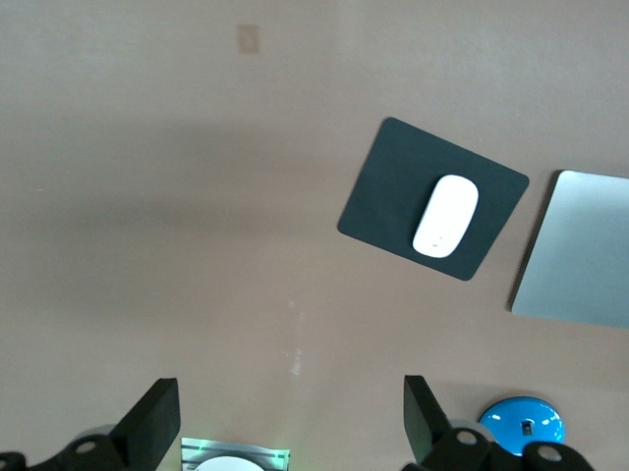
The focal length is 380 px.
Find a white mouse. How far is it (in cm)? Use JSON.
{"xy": [450, 208], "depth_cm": 47.9}
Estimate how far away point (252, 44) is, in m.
0.438
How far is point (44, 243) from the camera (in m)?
0.539
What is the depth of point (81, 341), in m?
0.599
